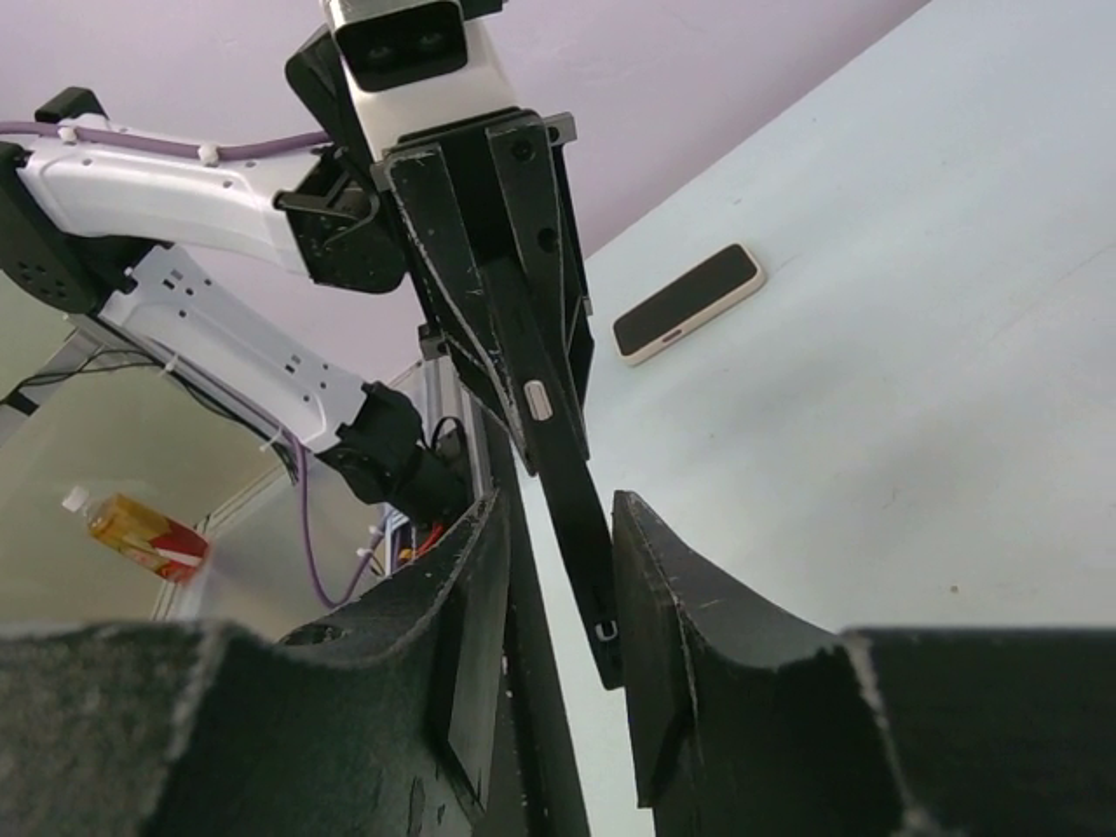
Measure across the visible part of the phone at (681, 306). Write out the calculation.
Physical size: about 14.9 cm
Edges: (617, 347), (756, 260)
Apparent size = sqrt((756 - 617)^2 + (347 - 260)^2) = 164 px
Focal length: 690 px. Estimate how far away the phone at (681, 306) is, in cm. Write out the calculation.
Depth = focal length * physical size / apparent size = 690 * 14.9 / 164 = 62.7 cm
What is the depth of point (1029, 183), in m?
0.494
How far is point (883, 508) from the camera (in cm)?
40.9
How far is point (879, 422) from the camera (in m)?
0.446
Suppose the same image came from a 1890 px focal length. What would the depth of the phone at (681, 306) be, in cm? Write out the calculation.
Depth = focal length * physical size / apparent size = 1890 * 14.9 / 164 = 171.7 cm
